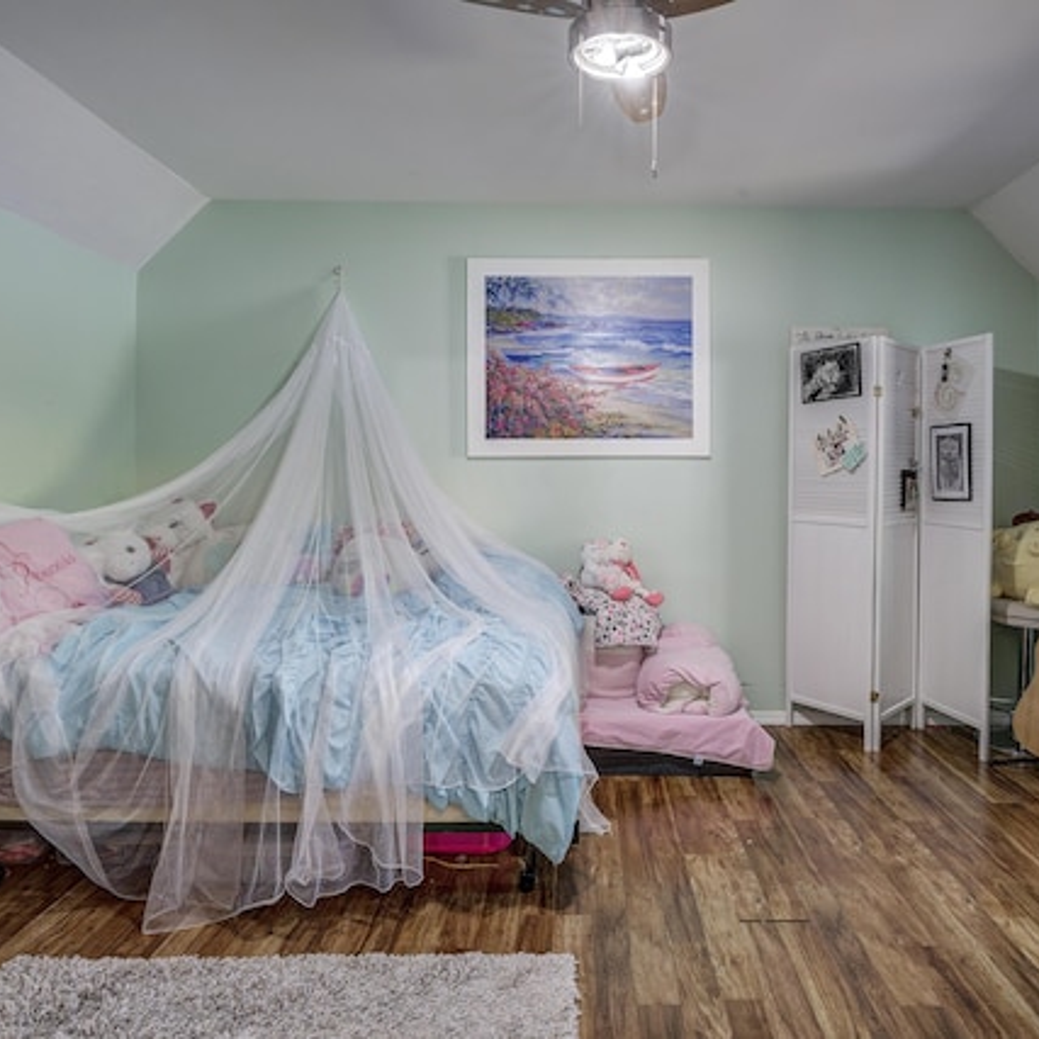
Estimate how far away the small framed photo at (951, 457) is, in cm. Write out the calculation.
Edge pixels: (950, 423), (951, 501)
Real span ≈ 38.7 cm
Span in the image = √((951 - 950)² + (501 - 423)²) = 78 px
Focal length ≈ 810 px
Distance from the camera = focal length · real span / span in the image = 810 · 38.7 / 78 = 401.9 cm
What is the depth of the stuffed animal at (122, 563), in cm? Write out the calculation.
Edge pixels: (84, 554), (169, 554)
Real span ≈ 32.8 cm
Span in the image = 169 - 84 = 85 px
Distance from the camera = focal length · real span / span in the image = 810 · 32.8 / 85 = 312.6 cm
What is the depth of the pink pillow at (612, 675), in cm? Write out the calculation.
Edge pixels: (588, 671), (640, 671)
Real span ≈ 25.1 cm
Span in the image = 640 - 588 = 52 px
Distance from the camera = focal length · real span / span in the image = 810 · 25.1 / 52 = 391.0 cm
